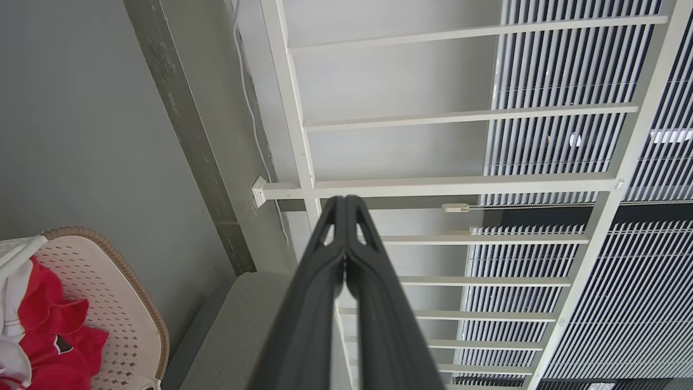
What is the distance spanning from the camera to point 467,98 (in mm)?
949

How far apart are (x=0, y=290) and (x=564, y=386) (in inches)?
74.59

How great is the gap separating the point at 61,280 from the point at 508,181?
3.095 ft

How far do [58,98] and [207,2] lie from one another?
1.351ft

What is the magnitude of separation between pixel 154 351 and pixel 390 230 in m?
0.89

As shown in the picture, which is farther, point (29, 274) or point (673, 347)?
point (673, 347)

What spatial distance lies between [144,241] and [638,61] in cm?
110.3

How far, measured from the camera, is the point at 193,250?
73.5cm

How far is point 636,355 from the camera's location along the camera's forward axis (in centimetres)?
126.3

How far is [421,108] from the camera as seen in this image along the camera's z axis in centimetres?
97.6

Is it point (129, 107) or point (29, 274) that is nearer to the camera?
point (29, 274)

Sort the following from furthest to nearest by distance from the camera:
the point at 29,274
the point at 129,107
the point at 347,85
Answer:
the point at 347,85, the point at 129,107, the point at 29,274

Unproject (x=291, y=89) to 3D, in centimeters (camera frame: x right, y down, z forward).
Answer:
(-12.9, -25.2, 73.0)

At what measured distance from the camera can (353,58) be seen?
0.91 m

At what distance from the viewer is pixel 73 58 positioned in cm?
44.4

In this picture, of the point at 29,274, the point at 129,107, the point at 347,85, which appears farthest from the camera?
the point at 347,85

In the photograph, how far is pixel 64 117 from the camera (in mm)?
433

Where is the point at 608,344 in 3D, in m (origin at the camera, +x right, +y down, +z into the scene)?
(1.044, 0.596, 1.242)

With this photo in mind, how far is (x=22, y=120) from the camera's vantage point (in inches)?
14.80

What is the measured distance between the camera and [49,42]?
40.7 centimetres

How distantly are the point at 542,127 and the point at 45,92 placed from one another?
1.00m

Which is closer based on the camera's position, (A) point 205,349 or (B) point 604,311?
(A) point 205,349

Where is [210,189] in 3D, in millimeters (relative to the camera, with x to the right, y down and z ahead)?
(-337, -13, 759)
